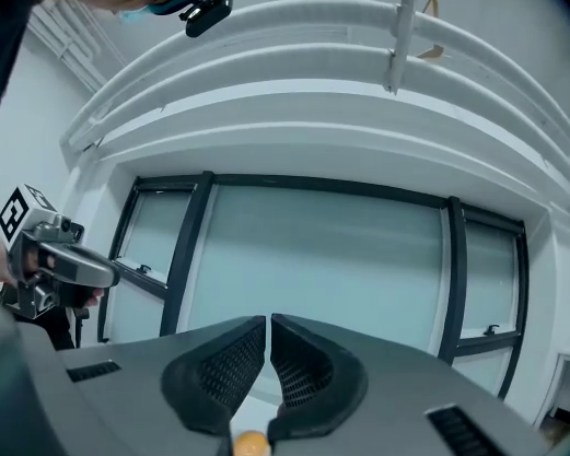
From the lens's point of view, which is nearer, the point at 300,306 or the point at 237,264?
the point at 300,306

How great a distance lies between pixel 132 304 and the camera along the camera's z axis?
99.5 cm

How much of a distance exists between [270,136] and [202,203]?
2.236 feet

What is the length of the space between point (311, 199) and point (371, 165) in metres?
0.420

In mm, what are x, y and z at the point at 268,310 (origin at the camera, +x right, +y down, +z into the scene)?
(-92, 481, 900)

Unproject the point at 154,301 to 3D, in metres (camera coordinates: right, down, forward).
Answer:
(-0.982, 0.557, 0.974)

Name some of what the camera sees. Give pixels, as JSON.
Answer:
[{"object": "food", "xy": [249, 447]}]

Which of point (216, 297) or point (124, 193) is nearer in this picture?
point (216, 297)

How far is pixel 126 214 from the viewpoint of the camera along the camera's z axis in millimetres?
1225

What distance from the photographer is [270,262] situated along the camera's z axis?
3.233 feet

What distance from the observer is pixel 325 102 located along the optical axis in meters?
0.743

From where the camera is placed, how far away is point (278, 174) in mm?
1076

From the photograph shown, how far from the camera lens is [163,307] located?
86.9 cm

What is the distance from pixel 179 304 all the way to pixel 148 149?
1241 millimetres

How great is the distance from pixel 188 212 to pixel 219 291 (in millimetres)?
595

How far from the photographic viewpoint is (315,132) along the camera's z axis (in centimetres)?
78.2

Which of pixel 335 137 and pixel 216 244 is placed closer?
pixel 335 137

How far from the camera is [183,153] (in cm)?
94.4
